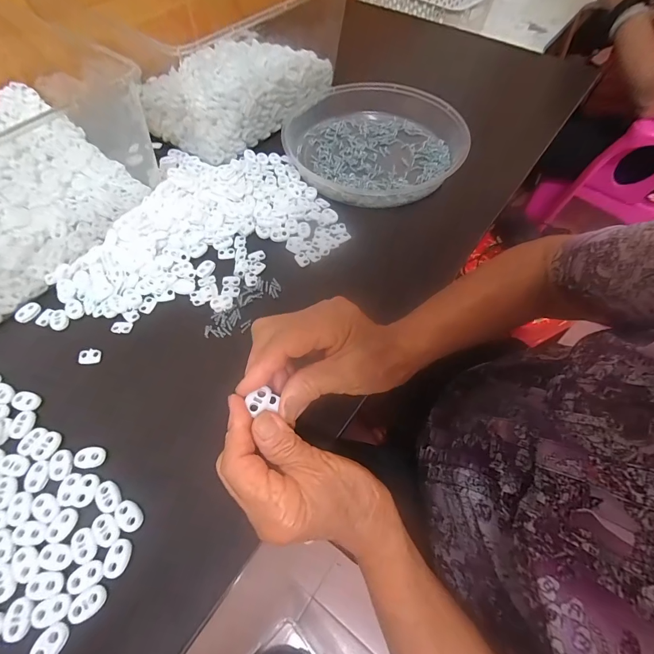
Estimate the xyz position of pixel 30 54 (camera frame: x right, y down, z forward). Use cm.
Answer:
(-38.4, -35.2, 45.1)

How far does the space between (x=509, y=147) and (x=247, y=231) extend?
0.85m

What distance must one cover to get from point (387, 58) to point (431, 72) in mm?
103

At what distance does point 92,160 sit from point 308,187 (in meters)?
0.27

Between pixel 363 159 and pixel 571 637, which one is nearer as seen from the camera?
pixel 571 637

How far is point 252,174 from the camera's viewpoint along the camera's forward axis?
1.471 feet

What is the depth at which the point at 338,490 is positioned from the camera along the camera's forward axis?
0.21 metres

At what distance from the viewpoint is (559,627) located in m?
0.20

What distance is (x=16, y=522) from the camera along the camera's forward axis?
9.85 inches

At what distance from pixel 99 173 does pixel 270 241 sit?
0.24m

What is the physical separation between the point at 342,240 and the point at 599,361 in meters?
0.26

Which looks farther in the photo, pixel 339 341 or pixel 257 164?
pixel 257 164

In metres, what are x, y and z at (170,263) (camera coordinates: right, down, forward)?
(-0.166, -0.067, 0.370)

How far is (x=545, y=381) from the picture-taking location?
13.08 inches

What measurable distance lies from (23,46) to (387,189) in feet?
1.63

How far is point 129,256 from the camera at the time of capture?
360 mm

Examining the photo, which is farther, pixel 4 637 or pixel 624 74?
pixel 624 74

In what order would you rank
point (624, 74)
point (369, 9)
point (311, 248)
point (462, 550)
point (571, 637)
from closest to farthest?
1. point (571, 637)
2. point (462, 550)
3. point (311, 248)
4. point (369, 9)
5. point (624, 74)

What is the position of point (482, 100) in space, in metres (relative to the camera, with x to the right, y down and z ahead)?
(0.357, -0.521, 0.800)

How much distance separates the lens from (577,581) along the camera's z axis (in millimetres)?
210

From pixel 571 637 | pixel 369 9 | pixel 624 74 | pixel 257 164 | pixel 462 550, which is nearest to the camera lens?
pixel 571 637

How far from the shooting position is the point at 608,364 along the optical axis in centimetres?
24.4

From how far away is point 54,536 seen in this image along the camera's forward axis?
0.25 m
